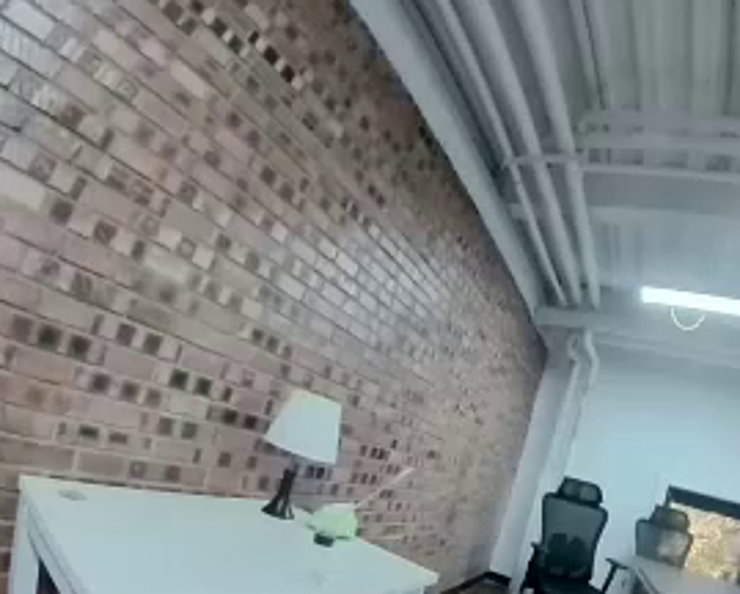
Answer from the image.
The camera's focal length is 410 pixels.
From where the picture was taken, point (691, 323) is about 2664 millimetres away.
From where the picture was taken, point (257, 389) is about 1180 millimetres away.
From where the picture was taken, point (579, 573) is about 2121 millimetres away.
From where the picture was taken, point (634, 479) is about 2839 millimetres away.
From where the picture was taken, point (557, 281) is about 2906 millimetres away.
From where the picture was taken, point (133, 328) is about 904 millimetres away.
